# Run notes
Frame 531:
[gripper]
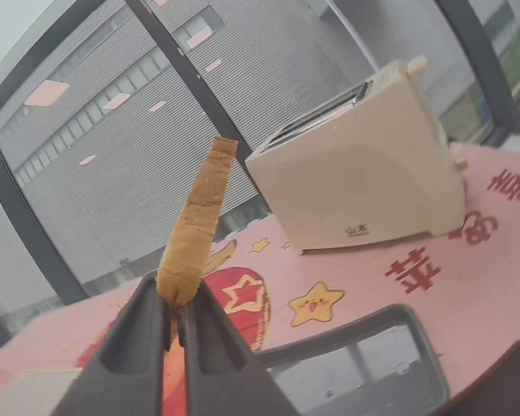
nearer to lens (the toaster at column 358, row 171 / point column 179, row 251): point column 179, row 251
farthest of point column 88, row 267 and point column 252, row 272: point column 88, row 267
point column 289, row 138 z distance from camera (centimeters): 29.3
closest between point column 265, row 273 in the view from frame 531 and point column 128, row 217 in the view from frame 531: point column 265, row 273 in the view from frame 531
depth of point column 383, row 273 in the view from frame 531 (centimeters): 27.3
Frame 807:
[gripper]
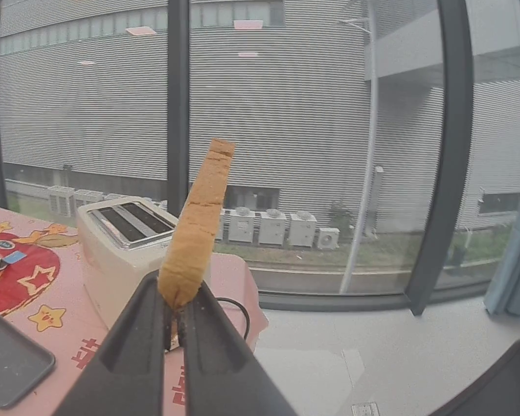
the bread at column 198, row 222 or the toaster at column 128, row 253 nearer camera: bread
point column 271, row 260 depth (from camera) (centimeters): 147.9
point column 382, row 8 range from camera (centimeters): 99.8
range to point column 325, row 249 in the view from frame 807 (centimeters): 147.0
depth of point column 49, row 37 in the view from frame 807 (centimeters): 93.4
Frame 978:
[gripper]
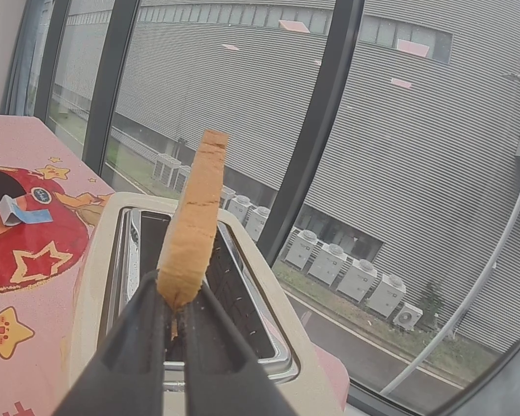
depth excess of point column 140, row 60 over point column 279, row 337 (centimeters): 121.4
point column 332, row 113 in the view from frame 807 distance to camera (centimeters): 119.0
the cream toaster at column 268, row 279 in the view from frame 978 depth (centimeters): 19.1
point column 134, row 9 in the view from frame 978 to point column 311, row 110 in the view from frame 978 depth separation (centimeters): 36.4
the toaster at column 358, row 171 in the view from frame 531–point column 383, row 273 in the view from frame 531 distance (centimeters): 10.8
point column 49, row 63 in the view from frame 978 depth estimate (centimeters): 183.3
